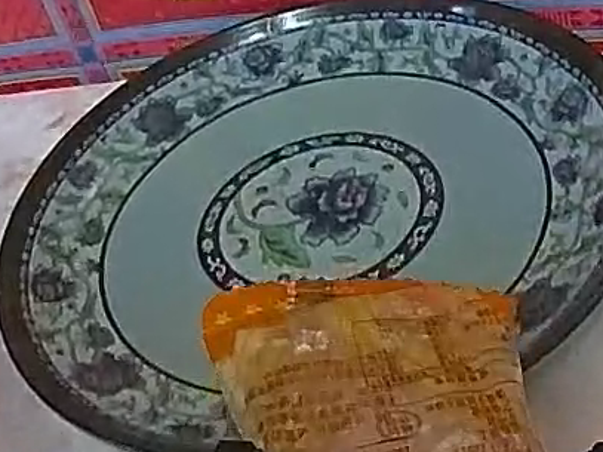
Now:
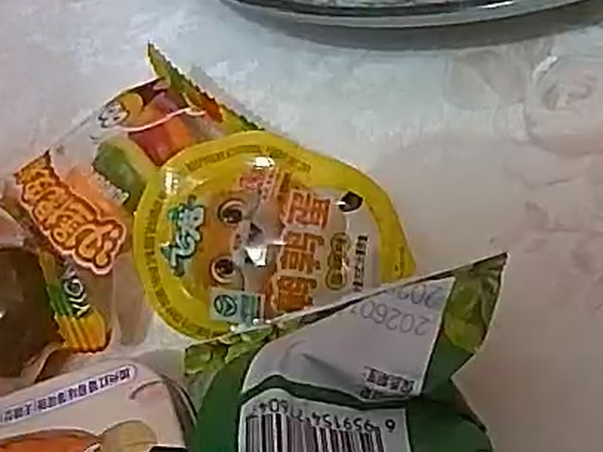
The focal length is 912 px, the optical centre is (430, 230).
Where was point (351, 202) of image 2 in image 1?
out of view
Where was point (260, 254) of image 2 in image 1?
out of view
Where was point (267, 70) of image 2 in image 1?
out of view
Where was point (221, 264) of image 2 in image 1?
out of view
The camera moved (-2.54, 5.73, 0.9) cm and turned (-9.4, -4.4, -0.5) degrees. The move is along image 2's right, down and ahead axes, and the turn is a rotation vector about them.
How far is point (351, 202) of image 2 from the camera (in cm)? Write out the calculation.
In image 1: out of view, so can't triangulate
Depth by eye ~ 14.9 cm
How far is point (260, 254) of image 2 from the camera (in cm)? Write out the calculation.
In image 1: out of view, so can't triangulate
Depth by eye ~ 14.6 cm
